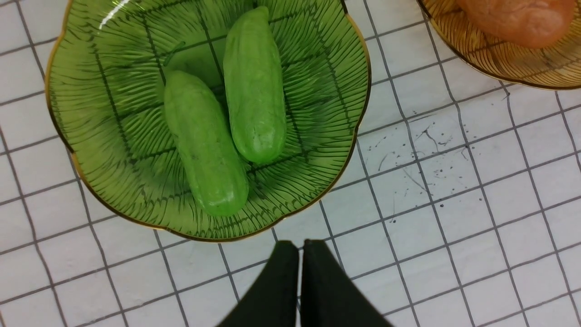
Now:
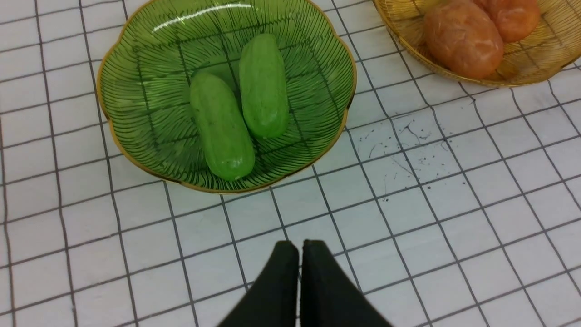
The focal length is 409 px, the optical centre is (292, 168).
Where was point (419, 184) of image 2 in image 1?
[431, 202]
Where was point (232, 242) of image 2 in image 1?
[228, 274]
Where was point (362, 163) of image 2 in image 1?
[370, 178]
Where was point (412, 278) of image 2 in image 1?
[413, 305]
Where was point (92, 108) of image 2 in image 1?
[46, 115]
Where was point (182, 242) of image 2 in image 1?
[174, 275]
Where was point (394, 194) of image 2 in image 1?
[402, 214]
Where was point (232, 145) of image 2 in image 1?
[221, 186]
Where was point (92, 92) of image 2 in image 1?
[42, 92]
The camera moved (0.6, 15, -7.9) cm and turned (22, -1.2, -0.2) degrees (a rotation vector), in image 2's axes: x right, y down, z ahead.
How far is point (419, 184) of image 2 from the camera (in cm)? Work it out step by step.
In image 1: (431, 202)
Lens distortion: small
Without the rotation = (431, 202) rotated by (-22, 1.2, 0.2) degrees = (457, 376)
Disparity in y = 376 - 184 = 192 px
Pixels from centre = 376 - 168 = 208 px
Depth = (focal length × move down - pixels from centre × move ahead) / disparity = (409 × 15 - 208 × (-7.9)) / 192 = (6135 - (-1643.2)) / 192 = 7778.2 / 192 = 40.5 cm
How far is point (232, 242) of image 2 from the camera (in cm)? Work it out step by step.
In image 1: (228, 274)
Lens distortion: small
Without the rotation = (228, 274) rotated by (-22, 1.2, 0.2) degrees = (224, 470)
Disparity in y = 470 - 242 = 228 px
Pixels from centre = 470 - 168 = 302 px
Depth = (focal length × move down - pixels from centre × move ahead) / disparity = (409 × 15 - 302 × (-7.9)) / 228 = (6135 - (-2385.8)) / 228 = 8520.8 / 228 = 37.4 cm
